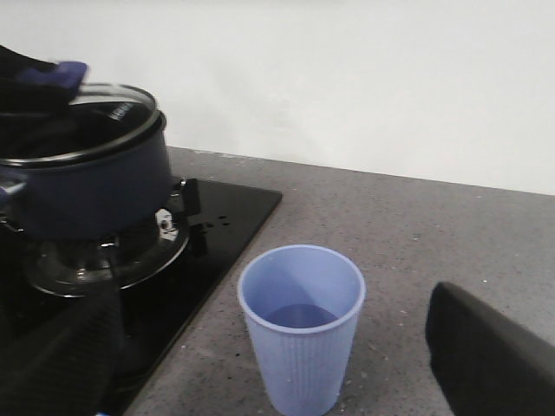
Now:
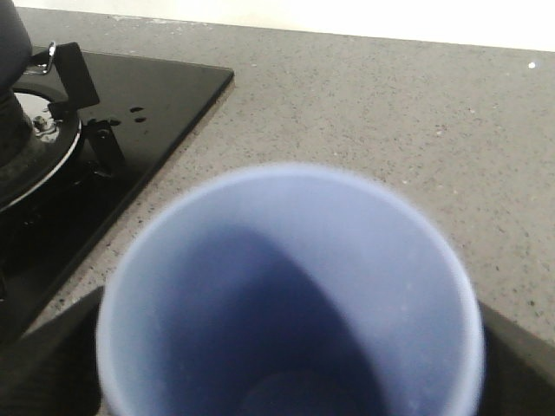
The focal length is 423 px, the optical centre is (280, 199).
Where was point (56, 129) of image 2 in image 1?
[175, 228]
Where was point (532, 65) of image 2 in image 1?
[479, 196]
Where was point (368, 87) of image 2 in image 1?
[370, 207]
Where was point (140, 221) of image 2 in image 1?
[231, 285]
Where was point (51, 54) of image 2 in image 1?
[182, 185]
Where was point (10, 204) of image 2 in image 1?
[155, 273]
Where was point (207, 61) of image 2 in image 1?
[263, 186]
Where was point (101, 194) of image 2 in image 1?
[208, 268]
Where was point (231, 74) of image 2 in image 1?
[281, 195]
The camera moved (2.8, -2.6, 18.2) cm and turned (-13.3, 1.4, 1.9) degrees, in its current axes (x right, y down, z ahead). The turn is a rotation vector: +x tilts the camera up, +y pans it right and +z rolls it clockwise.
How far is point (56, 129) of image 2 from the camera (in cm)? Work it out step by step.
Match in image 1: (175, 228)
Lens distortion: small
With the camera's turn undone = (175, 228) rotated by (13.3, -1.4, -1.9) degrees = (162, 133)
Parallax in x = 162 - 56 = 106 px
Pixels from centre = 162 - 280 = -118 px
Depth = (focal length * move right - pixels from centre * move ahead) / parallax = (423 * 2.8 - (-118) * 18.2) / 106 = (1184.4 - (-2147.6)) / 106 = 3332 / 106 = 31.4 cm
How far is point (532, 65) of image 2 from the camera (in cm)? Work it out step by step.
Match in image 1: (479, 196)
Lens distortion: small
With the camera's turn undone = (479, 196) rotated by (13.3, -1.4, -1.9) degrees = (471, 90)
Parallax in x = 471 - 532 = -61 px
Pixels from centre = 471 - 280 = 191 px
Depth = (focal length * move right - pixels from centre * move ahead) / parallax = (423 * 2.8 - 191 * 18.2) / (-61) = (1184.4 - 3476.2) / (-61) = -2291.8 / (-61) = 37.6 cm
